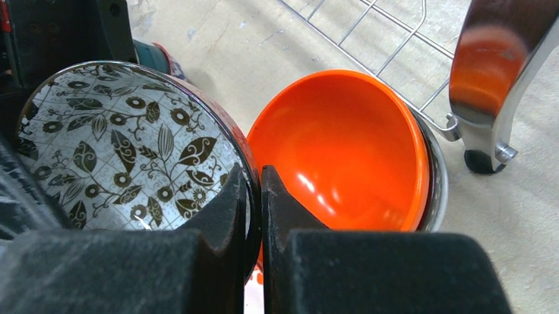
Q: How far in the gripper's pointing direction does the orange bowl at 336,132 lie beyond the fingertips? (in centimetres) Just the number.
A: 4.6
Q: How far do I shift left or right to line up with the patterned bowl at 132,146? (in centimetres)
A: left: 6.2
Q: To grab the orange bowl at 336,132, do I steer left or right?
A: right
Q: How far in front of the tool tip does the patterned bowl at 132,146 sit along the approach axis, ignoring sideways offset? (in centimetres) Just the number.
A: 1.8
